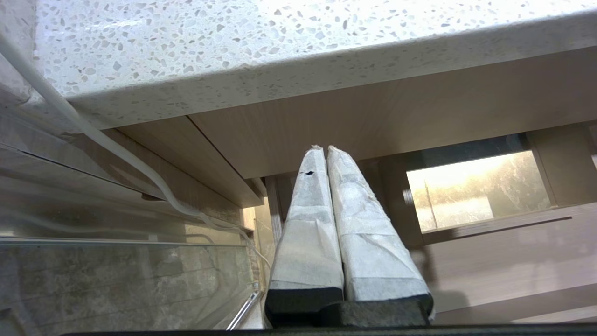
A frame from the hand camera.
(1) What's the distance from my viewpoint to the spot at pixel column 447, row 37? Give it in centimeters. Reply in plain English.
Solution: Measured from the camera, the spot at pixel column 447, row 37 is 17.5 cm away.
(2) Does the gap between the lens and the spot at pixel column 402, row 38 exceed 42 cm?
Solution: No
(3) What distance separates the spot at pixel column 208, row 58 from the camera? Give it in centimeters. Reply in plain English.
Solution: The spot at pixel column 208, row 58 sits 17.4 cm from the camera.
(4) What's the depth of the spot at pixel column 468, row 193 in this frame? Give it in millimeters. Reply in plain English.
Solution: Seen from the camera, the spot at pixel column 468, row 193 lies at a depth of 680 mm.
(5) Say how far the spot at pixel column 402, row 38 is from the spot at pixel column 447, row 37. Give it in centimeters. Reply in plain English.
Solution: The distance from the spot at pixel column 402, row 38 to the spot at pixel column 447, row 37 is 2.7 cm.
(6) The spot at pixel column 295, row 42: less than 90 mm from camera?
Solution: No
